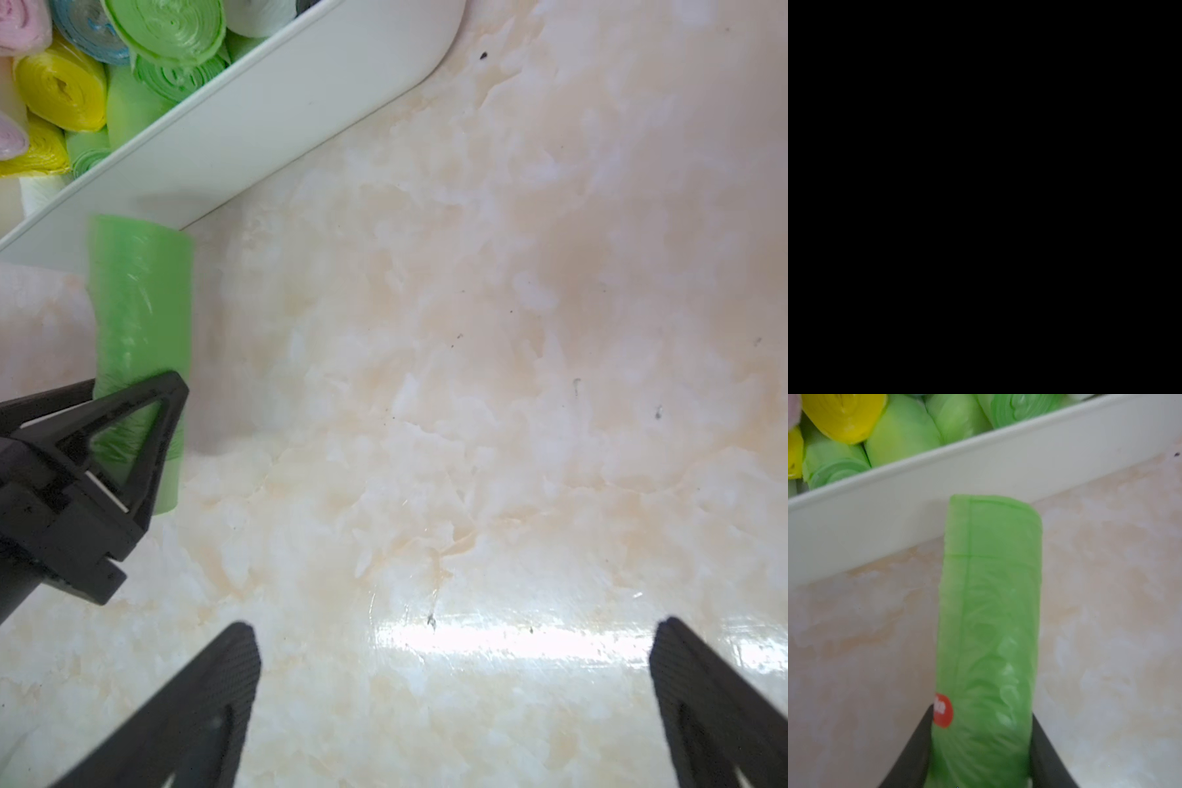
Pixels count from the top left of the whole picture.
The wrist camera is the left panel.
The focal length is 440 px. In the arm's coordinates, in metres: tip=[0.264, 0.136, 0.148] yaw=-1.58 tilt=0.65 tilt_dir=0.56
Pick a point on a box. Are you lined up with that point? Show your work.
Box: pixel (244, 138)
Going straight down, the gripper lands at: (551, 522)
Gap right in the image: about -0.149 m
Gap up in the image: about 0.187 m
Image right, in the arm's axes = (cos(yaw), sin(yaw)) = (cos(-1.58), sin(-1.58)) = (-0.009, -1.000)
Image up, in the arm's axes = (-sin(yaw), cos(yaw)) = (1.000, -0.009)
Move = gap right * image right + gap up * image up = -0.149 * (-0.009, -1.000) + 0.187 * (1.000, -0.009) = (0.188, 0.147) m
Target = tip + move = (0.264, 0.136) + (0.188, 0.147) = (0.452, 0.283) m
Distance to move = sqrt(0.188^2 + 0.147^2) = 0.239 m
Lined up (within 0.02 m)? 0.239 >= 0.02, so no
